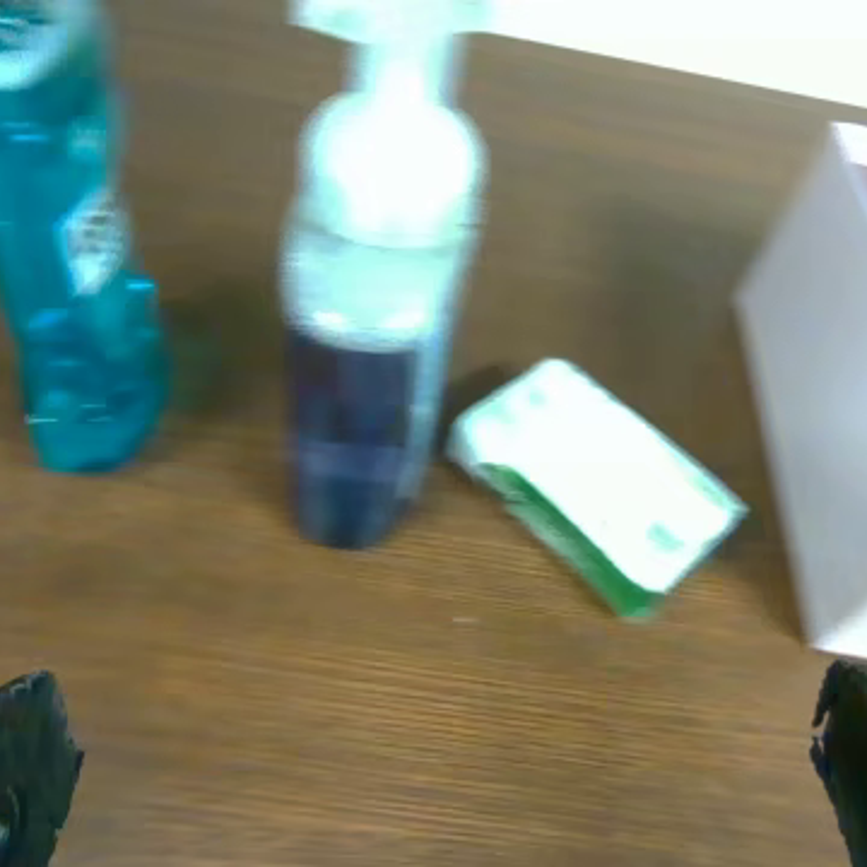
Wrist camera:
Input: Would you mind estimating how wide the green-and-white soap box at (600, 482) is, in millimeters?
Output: 56 mm or so.
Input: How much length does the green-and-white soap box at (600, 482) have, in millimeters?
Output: Best guess, 88 mm.
